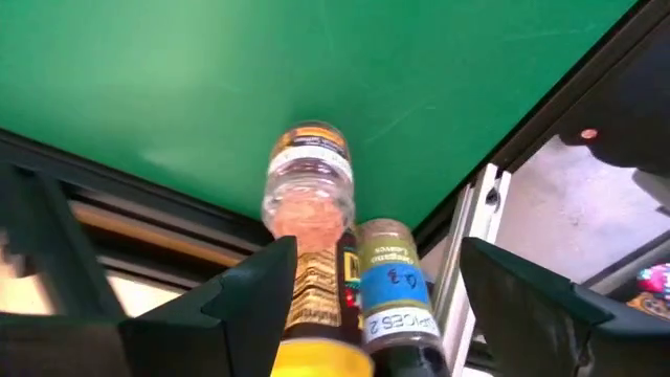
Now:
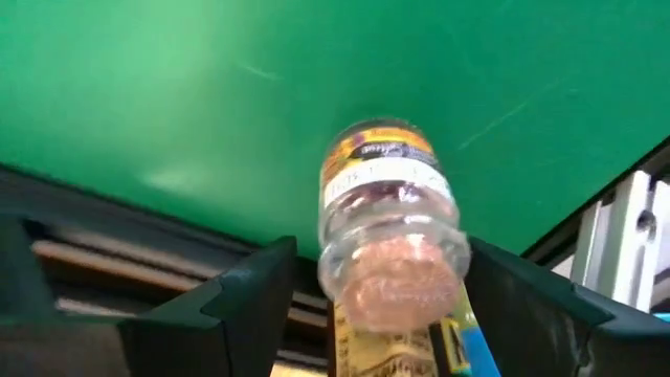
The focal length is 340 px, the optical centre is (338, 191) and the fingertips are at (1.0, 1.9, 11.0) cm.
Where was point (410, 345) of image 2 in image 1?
[320, 263]
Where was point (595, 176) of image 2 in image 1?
[461, 166]
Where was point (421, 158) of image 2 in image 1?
[330, 147]
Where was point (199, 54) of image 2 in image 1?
[190, 76]
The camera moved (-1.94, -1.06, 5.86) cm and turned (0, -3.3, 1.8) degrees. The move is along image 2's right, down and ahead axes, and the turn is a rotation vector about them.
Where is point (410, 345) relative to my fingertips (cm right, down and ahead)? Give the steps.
Match in image 1: (320, 263)
Lens distortion: small
Without the rotation = (320, 263) rotated by (0, 3.3, -1.8) degrees = (342, 263)
Parallax in y = 263 - 345 = -82 px
Pixels from centre = 263 - 191 = 72 px
Depth = (focal length · move down - pixels from centre · move ahead) / parallax = (340 · (-1.06) - 72 · 5.86) / (-82) = (-360.4 - 421.92) / (-82) = -782.32 / (-82) = 9.5 cm
Right of the camera = (x - centre x) · depth / focal length = (410 - 338) · 9.5 / 340 = 2.0 cm
Down from the camera = (y - centre y) · depth / focal length = (345 - 191) · 9.5 / 340 = 4.3 cm
From the fingertips = (right, down, depth) - fingertips = (2.0, 4.3, 9.5) - (1.0, 1.9, 11.0) = (1.0, 2.4, -1.5) cm
Between the fingers? maybe
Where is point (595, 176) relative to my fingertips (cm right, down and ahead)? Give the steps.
Match in image 1: (461, 166)
Lens distortion: small
Without the rotation = (461, 166) rotated by (0, 3.3, -1.8) degrees = (483, 161)
Parallax in x = 483 - 595 = -112 px
Pixels from centre = 483 - 338 = 145 px
Depth = (focal length · move right - pixels from centre · move ahead) / parallax = (340 · (-1.94) - 145 · 5.86) / (-112) = (-659.6 - 849.7) / (-112) = -1509.3 / (-112) = 13.5 cm
Right of the camera = (x - centre x) · depth / focal length = (595 - 338) · 13.5 / 340 = 10.2 cm
Down from the camera = (y - centre y) · depth / focal length = (176 - 191) · 13.5 / 340 = -0.6 cm
From the fingertips = (right, down, depth) - fingertips = (10.2, -0.6, 13.5) - (1.0, 1.9, 11.0) = (9.2, -2.5, 2.5) cm
Between the fingers? no
